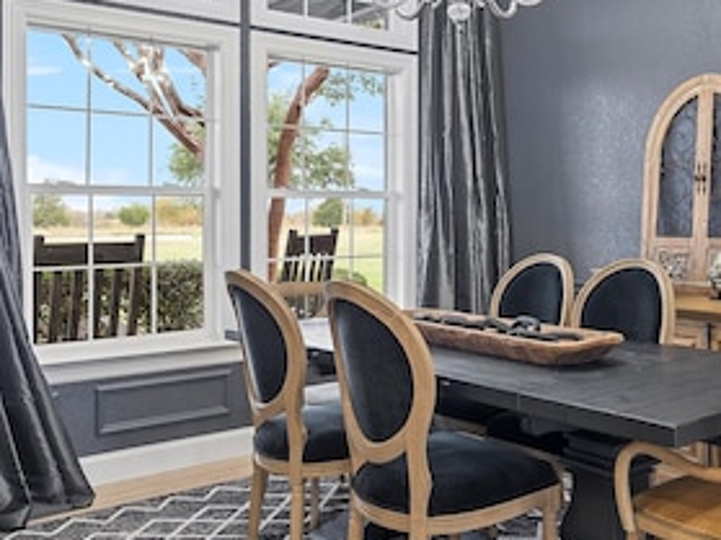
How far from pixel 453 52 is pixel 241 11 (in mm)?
1236

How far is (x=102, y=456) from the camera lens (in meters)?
4.33

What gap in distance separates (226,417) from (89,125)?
1.57m

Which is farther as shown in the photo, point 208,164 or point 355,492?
point 208,164

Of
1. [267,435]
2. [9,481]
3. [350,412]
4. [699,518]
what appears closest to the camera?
[699,518]

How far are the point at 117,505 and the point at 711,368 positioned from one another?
2558mm

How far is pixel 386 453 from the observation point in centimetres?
252

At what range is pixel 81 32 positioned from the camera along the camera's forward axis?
14.0 ft

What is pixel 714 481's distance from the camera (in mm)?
2310

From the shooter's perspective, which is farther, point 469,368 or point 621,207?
point 621,207

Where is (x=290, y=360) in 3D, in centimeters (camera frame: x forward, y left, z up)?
(297, 21, -29)

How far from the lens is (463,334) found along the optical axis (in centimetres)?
298

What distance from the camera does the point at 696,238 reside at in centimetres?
416

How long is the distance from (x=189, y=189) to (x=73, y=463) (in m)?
1.38

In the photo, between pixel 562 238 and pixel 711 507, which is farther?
pixel 562 238

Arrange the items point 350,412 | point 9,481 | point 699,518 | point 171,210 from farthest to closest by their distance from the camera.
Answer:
1. point 171,210
2. point 9,481
3. point 350,412
4. point 699,518

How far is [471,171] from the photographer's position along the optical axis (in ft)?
17.0

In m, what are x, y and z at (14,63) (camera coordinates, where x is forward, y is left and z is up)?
(4.07, 1.47, 0.90)

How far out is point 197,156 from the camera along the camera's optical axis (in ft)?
15.1

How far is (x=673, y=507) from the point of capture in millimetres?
2206

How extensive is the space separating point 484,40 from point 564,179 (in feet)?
3.28

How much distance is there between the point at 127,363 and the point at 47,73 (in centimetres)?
137

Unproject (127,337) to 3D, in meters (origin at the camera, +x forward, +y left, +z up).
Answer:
(4.53, 1.09, -0.31)
